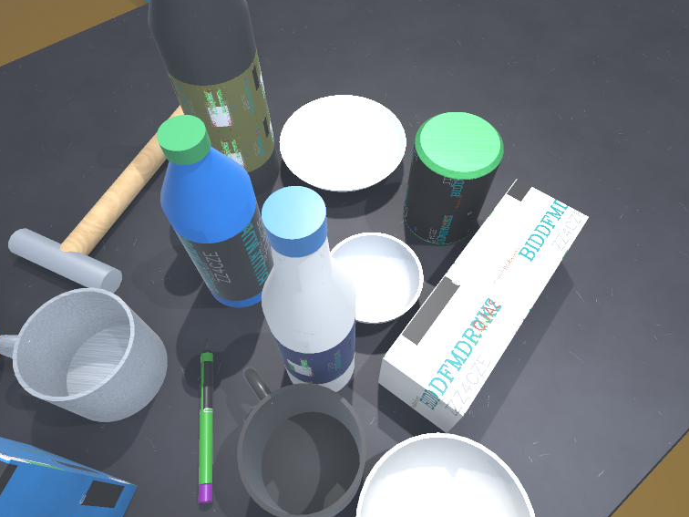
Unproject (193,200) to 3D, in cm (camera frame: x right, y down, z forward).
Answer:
(-10.0, -3.9, 32.4)

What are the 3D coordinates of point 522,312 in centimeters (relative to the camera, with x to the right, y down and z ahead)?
(13.7, 4.1, 37.4)

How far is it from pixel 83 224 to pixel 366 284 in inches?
11.03

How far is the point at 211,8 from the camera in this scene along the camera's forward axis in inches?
13.52

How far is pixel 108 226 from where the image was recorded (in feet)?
1.595

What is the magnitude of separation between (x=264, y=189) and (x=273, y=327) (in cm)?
25.1

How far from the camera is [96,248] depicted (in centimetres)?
48.7

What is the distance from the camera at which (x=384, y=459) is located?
1.147ft

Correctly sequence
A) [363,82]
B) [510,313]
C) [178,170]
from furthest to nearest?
[363,82], [510,313], [178,170]

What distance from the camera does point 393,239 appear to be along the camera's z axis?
1.471 feet

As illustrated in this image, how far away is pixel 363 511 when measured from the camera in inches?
13.34

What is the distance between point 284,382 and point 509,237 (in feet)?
0.744

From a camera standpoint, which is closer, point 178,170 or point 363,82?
point 178,170

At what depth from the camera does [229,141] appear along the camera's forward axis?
440mm

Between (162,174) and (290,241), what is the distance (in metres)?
0.367

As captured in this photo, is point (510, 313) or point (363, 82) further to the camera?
point (363, 82)

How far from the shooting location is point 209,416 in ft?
1.303

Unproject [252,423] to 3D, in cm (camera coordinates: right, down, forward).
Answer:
(-6.3, 11.3, 33.2)

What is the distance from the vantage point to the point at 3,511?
0.796ft

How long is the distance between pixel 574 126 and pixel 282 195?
458 mm

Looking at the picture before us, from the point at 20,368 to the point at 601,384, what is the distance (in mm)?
461

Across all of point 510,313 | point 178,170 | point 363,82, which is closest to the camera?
point 178,170
